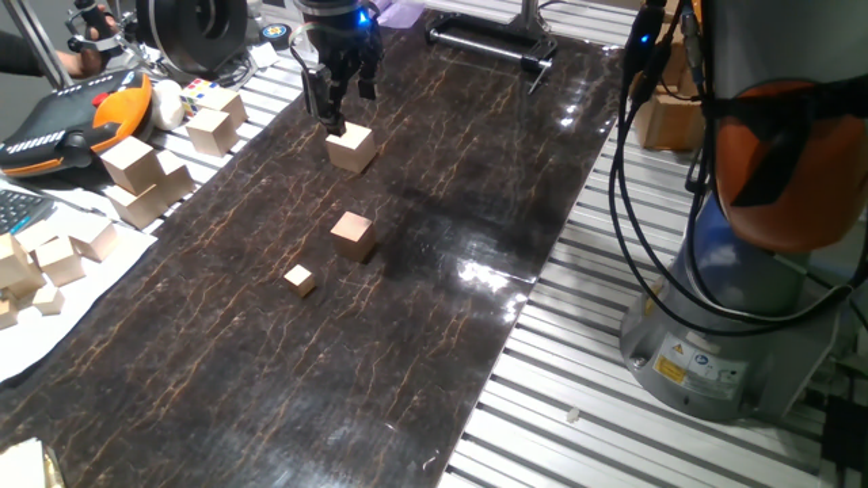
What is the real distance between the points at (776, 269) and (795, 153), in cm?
10.7
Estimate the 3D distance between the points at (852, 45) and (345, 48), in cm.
49.8
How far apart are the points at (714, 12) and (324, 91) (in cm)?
43.1
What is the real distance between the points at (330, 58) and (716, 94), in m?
0.432
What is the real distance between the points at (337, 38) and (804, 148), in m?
0.489
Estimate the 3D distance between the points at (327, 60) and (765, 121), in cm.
47.5
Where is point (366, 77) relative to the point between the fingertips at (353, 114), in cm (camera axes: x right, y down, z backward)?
1.9, -4.8, 0.3
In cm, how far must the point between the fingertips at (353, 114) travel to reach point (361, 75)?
5.3
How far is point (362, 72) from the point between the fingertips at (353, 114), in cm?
5.7
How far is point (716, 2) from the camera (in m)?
0.473
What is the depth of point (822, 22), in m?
0.436
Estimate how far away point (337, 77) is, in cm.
76.0
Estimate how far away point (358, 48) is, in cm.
77.0
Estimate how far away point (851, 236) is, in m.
0.488
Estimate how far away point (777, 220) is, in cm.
49.4
